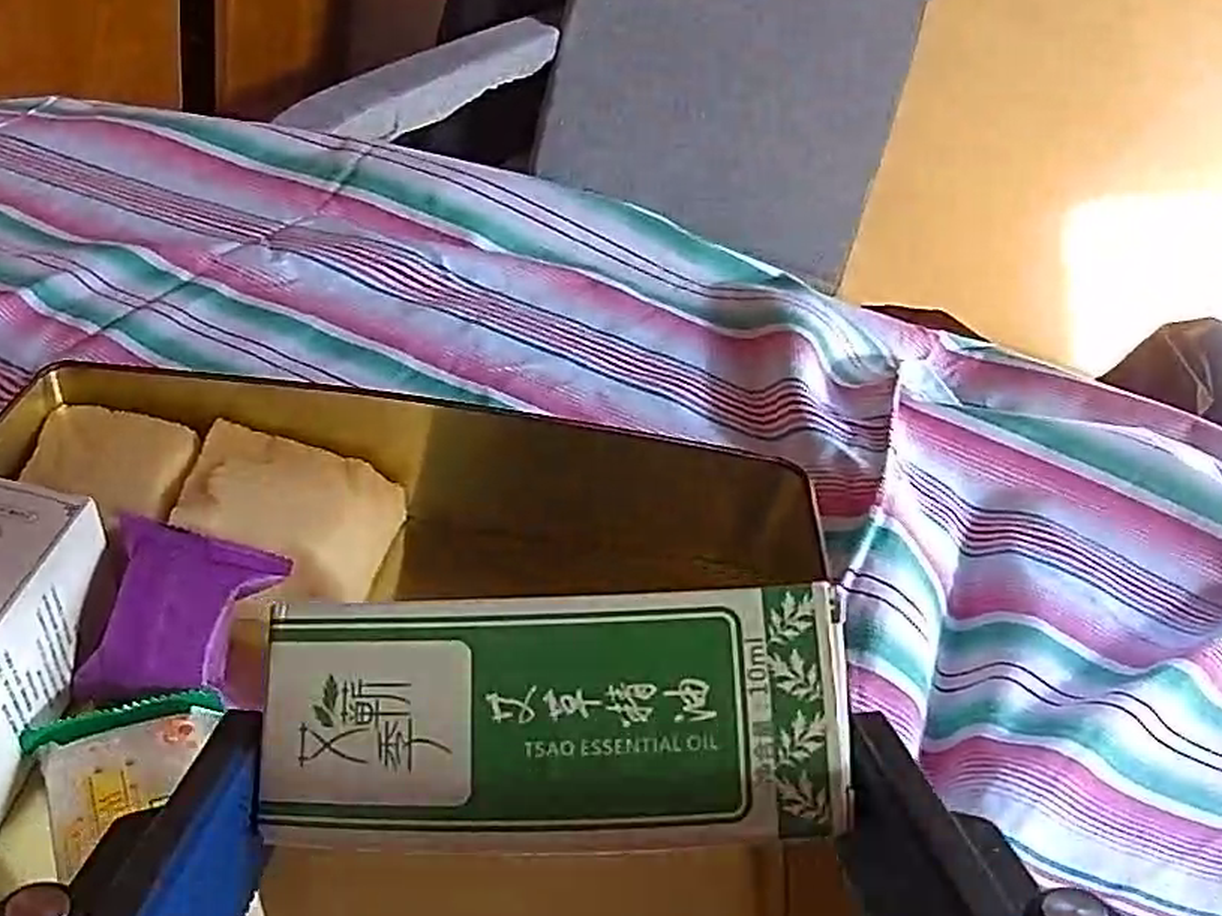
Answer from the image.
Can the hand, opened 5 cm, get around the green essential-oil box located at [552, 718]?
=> Yep.
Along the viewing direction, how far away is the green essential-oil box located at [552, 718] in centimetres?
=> 10.5
